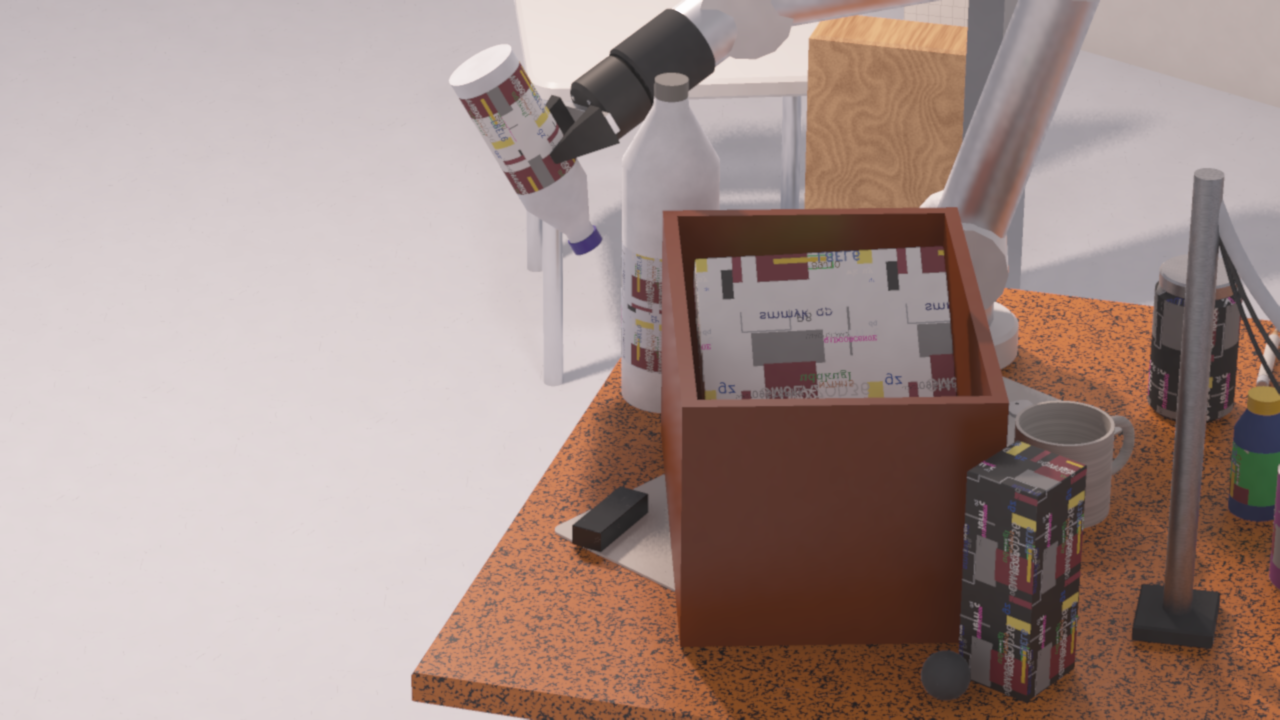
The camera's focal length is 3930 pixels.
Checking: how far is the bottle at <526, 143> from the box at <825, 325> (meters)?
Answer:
about 0.47 m
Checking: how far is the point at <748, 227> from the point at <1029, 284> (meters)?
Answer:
about 2.43 m
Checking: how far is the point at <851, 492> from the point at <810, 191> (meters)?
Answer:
about 1.95 m
